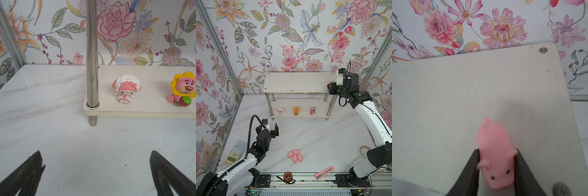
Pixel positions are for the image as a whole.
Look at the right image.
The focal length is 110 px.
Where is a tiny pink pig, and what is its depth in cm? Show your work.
Location: (494, 144)
Edge pixels: (480, 154), (517, 153)
Span in pixels = sqrt((517 - 480)**2 + (154 - 153)**2) = 37 px
True span ~ 2.9 cm
Depth = focal length * true span / span in pixels = 110 * 2.9 / 37 = 8.6 cm
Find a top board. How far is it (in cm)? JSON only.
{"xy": [444, 110], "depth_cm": 15.2}
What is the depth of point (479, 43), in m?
0.396
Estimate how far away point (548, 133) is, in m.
0.103
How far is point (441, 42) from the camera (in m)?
0.420
